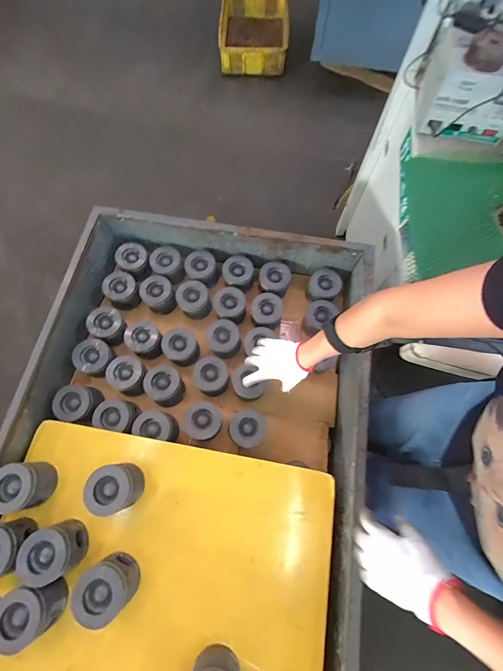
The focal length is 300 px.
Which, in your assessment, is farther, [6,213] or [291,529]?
[6,213]

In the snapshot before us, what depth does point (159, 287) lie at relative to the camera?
2.663 ft

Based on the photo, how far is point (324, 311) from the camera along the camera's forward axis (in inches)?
30.78

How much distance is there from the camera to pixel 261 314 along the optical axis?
0.78 meters

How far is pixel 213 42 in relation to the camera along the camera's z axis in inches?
67.70

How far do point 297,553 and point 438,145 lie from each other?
1003mm

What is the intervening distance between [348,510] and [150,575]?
39.4 centimetres

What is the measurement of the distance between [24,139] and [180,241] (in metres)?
1.75

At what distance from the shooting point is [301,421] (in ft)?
2.47

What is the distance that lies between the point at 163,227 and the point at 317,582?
0.88 metres

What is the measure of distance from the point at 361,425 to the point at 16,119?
7.905 feet

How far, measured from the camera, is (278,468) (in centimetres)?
62.8

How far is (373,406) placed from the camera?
32.54 inches

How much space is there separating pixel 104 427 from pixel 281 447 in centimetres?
41.8

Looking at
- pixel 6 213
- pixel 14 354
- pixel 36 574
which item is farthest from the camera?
pixel 6 213

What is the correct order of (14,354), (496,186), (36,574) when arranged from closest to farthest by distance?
(36,574)
(496,186)
(14,354)

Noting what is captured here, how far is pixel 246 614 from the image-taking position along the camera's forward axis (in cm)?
53.9

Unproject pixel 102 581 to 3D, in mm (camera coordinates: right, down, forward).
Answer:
(-254, 419, 505)

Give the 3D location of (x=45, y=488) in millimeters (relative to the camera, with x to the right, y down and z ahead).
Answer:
(-411, 306, 592)

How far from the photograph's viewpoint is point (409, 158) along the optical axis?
0.78 meters

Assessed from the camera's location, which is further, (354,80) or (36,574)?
(354,80)

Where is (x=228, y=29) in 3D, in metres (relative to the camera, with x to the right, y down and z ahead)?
(-0.159, -2.139, 2.075)

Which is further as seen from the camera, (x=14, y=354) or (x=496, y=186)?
(x=14, y=354)
